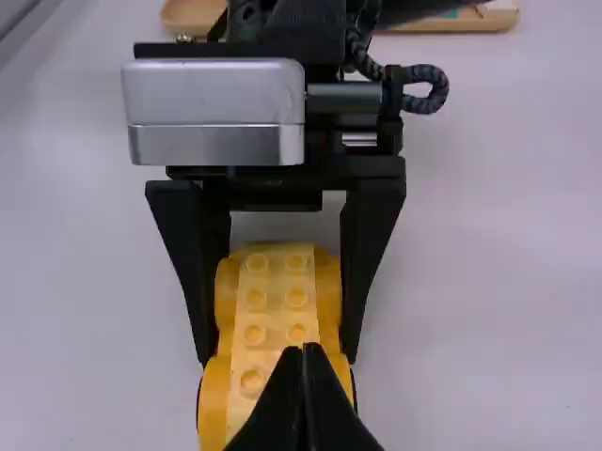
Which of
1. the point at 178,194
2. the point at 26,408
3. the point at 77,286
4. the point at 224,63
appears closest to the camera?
the point at 224,63

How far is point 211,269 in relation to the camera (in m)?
0.150

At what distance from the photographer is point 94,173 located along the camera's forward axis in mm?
252

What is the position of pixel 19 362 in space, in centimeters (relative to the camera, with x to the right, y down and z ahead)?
(-13.3, 6.2, 17.2)

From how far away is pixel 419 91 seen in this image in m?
0.311

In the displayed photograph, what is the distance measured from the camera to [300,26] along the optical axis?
0.081 metres

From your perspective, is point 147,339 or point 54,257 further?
point 54,257

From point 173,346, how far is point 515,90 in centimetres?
33.0

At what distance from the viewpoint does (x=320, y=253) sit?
164 millimetres

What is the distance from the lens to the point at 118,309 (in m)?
0.188

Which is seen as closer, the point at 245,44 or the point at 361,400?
the point at 245,44

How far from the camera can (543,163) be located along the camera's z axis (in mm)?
255

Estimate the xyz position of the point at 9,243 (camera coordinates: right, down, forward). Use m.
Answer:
(-0.172, 0.008, 0.215)

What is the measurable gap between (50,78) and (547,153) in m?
0.417

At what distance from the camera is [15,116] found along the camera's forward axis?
0.961 feet

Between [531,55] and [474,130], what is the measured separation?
0.146 m

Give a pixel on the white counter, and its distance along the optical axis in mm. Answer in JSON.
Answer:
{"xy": [499, 292], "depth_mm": 192}
